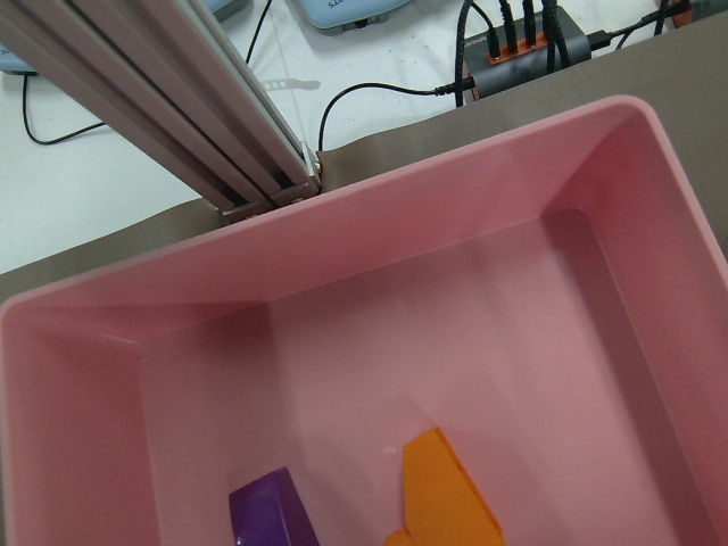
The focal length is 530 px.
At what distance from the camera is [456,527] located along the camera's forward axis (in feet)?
0.84

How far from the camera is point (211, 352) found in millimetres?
341

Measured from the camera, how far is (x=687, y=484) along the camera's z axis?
10.55 inches

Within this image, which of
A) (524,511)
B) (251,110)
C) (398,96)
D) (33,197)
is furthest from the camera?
(33,197)

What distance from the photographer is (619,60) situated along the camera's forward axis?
334 mm

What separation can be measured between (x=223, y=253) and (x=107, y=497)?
0.515 feet

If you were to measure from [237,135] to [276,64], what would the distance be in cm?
28.3

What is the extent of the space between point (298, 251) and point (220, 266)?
4.1 cm

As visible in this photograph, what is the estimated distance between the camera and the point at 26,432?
10.10 inches

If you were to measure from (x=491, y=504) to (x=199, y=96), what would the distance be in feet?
0.84

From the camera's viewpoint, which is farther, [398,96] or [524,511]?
[398,96]

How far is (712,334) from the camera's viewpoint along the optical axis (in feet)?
0.71

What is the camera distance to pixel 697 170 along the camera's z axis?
30.7 cm

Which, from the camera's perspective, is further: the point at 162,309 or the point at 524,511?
the point at 162,309

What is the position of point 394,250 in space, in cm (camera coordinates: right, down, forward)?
(1.7, -1.2, 31.2)

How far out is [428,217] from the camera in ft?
0.92

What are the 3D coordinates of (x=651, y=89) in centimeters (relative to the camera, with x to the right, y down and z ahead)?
(17.7, -11.3, 32.5)

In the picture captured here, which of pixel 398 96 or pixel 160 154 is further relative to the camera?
pixel 398 96

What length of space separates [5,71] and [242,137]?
1.542 feet

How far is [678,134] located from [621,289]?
4.09 inches

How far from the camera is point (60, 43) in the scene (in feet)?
0.63

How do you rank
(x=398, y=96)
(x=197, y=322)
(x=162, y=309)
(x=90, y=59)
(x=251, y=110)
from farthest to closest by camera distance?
(x=398, y=96) > (x=197, y=322) > (x=162, y=309) > (x=251, y=110) > (x=90, y=59)

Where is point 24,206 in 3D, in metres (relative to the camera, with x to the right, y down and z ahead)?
(-0.353, -0.067, 0.543)
